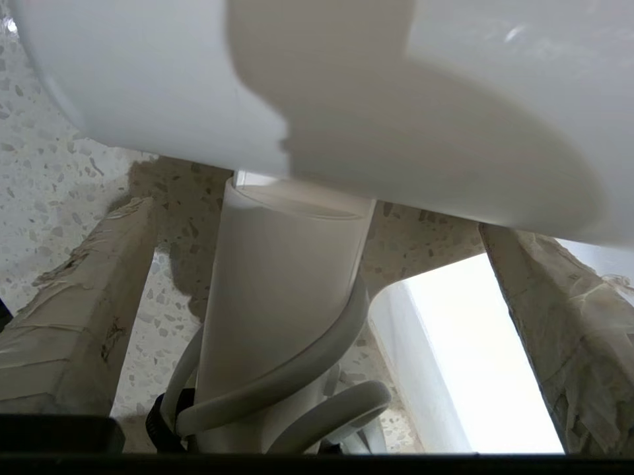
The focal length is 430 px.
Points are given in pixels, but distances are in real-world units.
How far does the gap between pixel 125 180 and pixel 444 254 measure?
117mm

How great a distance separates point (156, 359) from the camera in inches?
6.65

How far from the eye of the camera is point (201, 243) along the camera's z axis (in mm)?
160

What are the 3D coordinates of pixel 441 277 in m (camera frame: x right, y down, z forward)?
(0.043, 0.014, 0.154)

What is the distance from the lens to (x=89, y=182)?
0.502ft

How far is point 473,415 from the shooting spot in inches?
6.85

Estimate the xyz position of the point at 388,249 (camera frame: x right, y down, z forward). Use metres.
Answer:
(0.024, 0.004, 0.150)

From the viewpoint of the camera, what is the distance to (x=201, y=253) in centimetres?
16.1

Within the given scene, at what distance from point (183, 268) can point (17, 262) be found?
6.9 cm

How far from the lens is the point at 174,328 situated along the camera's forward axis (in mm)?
167

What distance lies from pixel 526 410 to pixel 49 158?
0.205 meters

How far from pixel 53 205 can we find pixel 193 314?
0.067 meters

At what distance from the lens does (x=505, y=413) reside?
17.4cm

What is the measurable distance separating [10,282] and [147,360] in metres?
0.065

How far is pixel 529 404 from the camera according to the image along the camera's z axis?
0.173 metres

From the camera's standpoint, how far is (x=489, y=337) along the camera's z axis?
0.163 m

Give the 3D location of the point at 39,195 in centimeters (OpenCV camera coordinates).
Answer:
(-10.5, -1.6, 15.5)

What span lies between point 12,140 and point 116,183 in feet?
0.133
